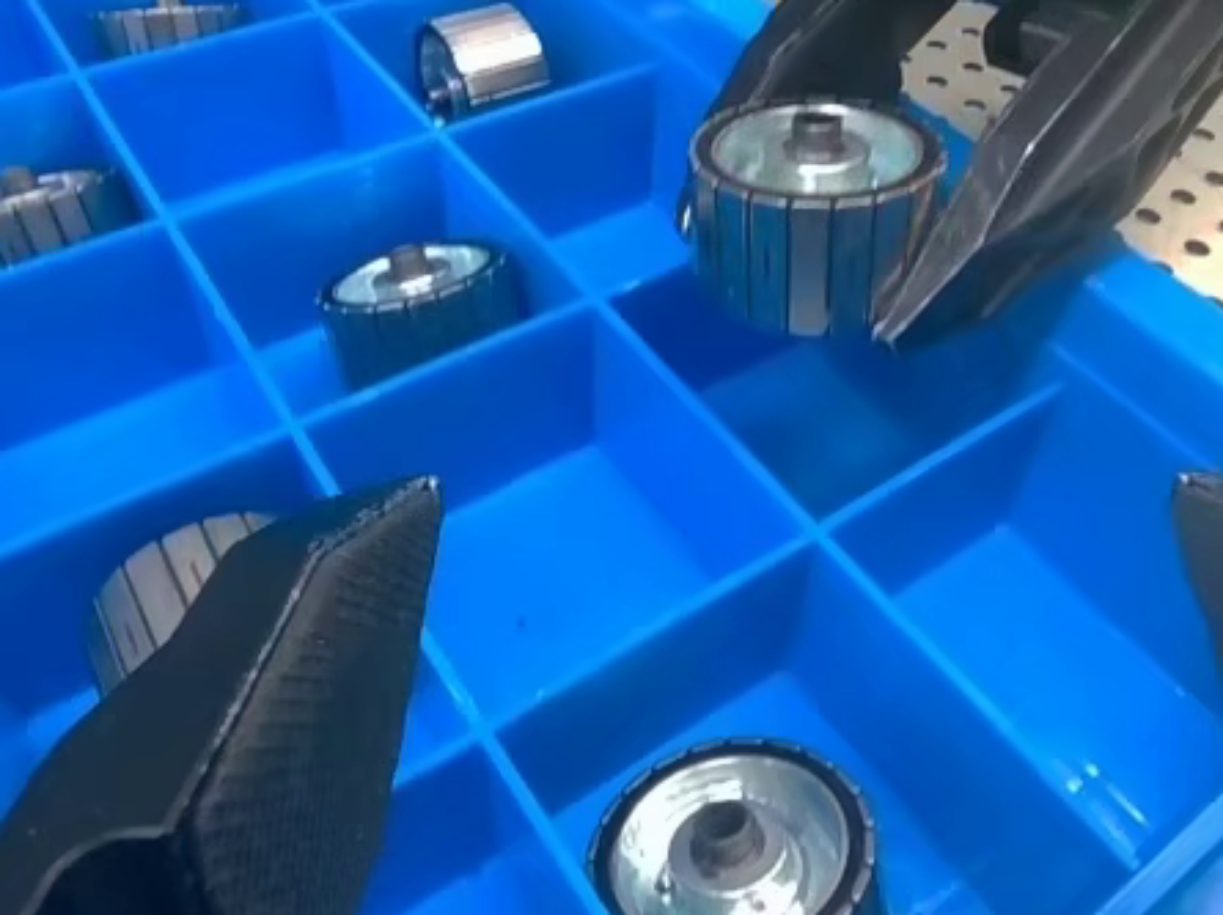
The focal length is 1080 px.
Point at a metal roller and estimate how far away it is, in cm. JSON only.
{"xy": [31, 215], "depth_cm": 19.8}
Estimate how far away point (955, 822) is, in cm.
15.5
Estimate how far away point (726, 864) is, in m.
0.134
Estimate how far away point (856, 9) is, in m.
0.187
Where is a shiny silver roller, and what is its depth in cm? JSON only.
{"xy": [806, 212], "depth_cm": 15.0}
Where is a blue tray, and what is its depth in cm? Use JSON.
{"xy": [941, 572], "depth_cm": 18.8}
